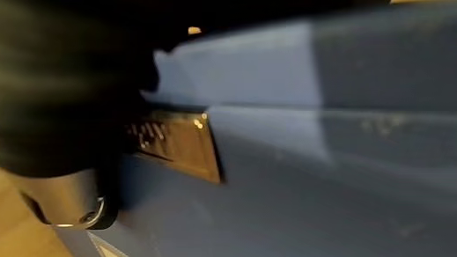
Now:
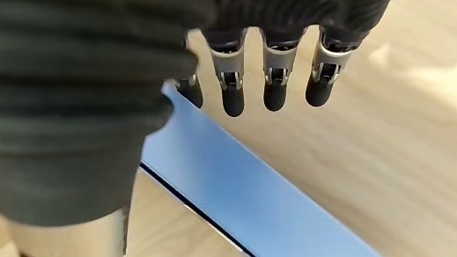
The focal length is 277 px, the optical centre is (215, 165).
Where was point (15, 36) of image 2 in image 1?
on the gripper
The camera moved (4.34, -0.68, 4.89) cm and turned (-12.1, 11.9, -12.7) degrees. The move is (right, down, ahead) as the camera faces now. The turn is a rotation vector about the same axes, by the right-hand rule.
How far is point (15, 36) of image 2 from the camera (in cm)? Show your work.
Same point in image 1: it moves with the camera, so can't triangulate
Depth by eye ≈ 3.9 cm
